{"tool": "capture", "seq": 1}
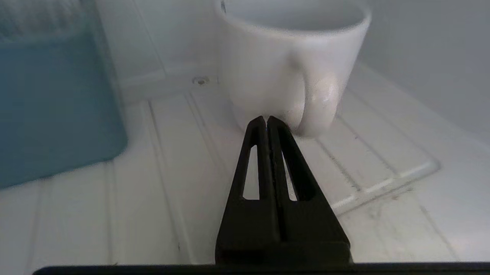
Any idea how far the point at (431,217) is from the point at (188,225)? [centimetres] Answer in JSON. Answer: {"result_cm": 13.5}
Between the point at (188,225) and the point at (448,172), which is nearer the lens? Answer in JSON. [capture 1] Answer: {"result": "point at (188,225)"}
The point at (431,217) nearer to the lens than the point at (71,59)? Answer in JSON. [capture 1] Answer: {"result": false}
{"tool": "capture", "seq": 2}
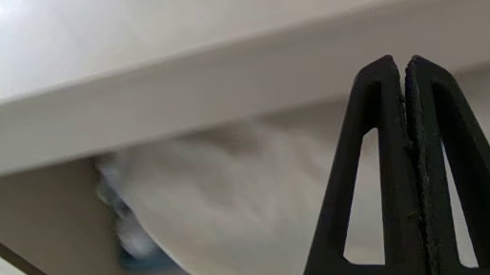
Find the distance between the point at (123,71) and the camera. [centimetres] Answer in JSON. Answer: {"result_cm": 59.8}
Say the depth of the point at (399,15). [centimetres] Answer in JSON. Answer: {"result_cm": 50.2}
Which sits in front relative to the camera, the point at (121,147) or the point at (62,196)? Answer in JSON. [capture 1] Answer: {"result": "point at (62,196)"}
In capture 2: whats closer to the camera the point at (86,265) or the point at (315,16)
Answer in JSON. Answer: {"result": "point at (315,16)"}
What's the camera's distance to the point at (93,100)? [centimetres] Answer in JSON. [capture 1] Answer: {"result_cm": 13.2}
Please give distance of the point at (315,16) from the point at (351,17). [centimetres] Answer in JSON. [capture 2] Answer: {"result_cm": 3.1}
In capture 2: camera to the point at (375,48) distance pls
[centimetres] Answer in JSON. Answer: {"result_cm": 53.6}
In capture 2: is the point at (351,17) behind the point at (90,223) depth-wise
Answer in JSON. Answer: {"result": false}
